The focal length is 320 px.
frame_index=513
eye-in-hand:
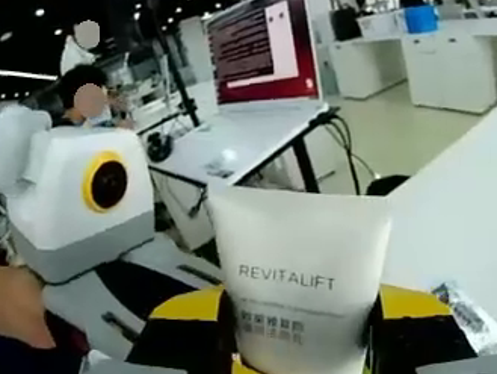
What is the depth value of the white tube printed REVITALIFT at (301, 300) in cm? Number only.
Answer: 9.4
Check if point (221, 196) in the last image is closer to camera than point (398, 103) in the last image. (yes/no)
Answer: Yes
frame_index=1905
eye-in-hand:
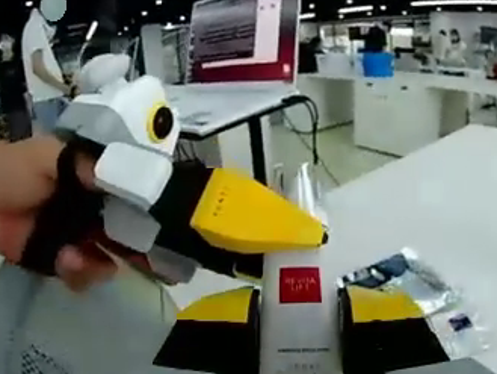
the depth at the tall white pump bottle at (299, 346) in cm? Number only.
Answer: 9.3
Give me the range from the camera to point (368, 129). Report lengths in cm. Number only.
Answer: 300.2
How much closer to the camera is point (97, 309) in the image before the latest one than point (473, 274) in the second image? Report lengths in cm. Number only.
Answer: 19.5
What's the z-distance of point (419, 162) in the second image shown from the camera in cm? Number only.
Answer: 68.8
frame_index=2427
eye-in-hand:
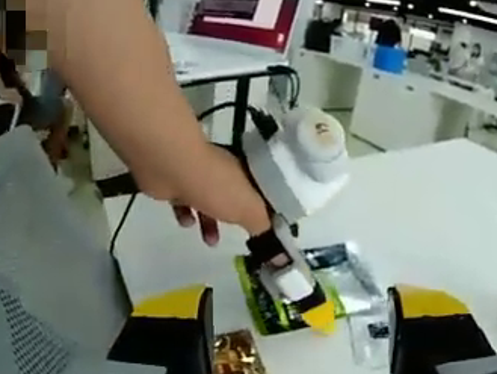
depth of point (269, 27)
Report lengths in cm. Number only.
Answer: 57.1
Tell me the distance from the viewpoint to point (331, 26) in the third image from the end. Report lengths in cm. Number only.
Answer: 342.6
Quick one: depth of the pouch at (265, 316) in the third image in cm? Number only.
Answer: 29.8
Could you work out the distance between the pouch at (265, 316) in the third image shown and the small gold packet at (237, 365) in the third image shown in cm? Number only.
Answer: 6.3
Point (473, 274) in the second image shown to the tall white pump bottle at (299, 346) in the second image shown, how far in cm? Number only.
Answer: 35.1
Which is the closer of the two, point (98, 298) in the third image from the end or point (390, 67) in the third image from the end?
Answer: point (98, 298) in the third image from the end
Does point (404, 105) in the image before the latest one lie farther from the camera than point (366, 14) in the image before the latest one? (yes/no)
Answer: No
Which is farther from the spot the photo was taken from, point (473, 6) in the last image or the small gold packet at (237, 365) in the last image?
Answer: point (473, 6) in the last image
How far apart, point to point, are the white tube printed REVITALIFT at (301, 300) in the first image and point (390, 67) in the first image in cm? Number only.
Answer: 398.0
